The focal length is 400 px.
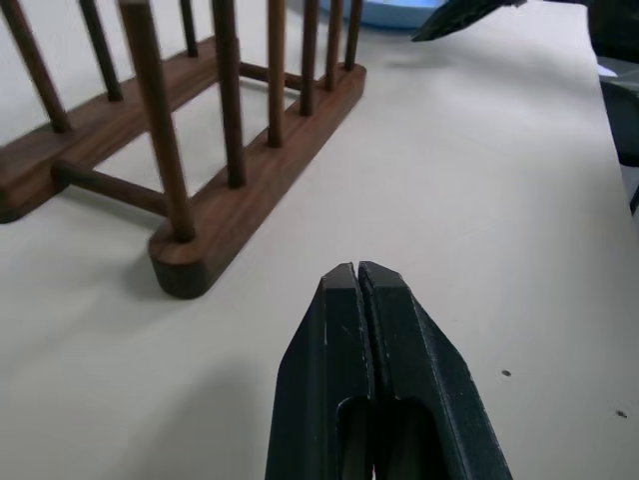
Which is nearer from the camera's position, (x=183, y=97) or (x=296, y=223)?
(x=296, y=223)

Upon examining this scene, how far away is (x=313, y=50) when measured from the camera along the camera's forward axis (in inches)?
8.05

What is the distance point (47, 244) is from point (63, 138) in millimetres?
66

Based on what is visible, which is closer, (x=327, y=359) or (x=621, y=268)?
(x=327, y=359)

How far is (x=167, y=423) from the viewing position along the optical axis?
0.383ft

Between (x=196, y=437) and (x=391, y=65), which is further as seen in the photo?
(x=391, y=65)

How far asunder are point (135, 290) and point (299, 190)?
92 mm

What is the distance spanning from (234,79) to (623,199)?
8.67 inches

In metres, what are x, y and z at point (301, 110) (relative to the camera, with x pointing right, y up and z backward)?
(-0.010, 0.075, -0.226)

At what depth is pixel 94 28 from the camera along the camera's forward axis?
19.9 centimetres

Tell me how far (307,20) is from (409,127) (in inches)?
3.91

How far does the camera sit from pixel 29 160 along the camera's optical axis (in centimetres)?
18.5

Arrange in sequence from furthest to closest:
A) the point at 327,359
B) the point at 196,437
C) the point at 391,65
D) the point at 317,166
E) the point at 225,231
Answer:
the point at 391,65 → the point at 317,166 → the point at 225,231 → the point at 196,437 → the point at 327,359

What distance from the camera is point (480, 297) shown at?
6.37 inches

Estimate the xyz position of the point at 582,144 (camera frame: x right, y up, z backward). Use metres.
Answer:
(0.178, 0.065, -0.264)

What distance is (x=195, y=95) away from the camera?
27.2 centimetres

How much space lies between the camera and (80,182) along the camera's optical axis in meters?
0.18

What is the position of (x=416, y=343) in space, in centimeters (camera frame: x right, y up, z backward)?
(1.6, -1.7, -6.7)

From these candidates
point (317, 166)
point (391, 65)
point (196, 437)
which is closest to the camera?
point (196, 437)

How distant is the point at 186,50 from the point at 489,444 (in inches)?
11.80

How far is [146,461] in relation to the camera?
0.11 m

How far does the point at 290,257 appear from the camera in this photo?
171mm

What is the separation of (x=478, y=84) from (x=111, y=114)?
10.65 inches
